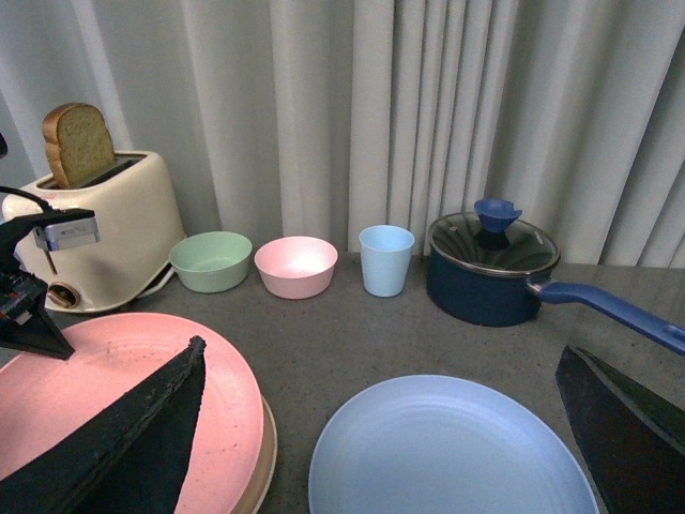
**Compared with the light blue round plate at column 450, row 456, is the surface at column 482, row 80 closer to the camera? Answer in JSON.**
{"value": false}

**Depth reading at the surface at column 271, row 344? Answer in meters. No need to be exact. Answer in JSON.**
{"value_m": 0.51}

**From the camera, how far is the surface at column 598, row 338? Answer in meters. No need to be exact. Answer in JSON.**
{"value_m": 0.53}

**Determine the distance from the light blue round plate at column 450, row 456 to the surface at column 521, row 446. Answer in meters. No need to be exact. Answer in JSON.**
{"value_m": 0.07}

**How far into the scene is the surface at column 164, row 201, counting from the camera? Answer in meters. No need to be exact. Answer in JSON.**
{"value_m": 0.62}

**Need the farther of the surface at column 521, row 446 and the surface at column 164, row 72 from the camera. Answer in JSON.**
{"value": "surface at column 164, row 72"}

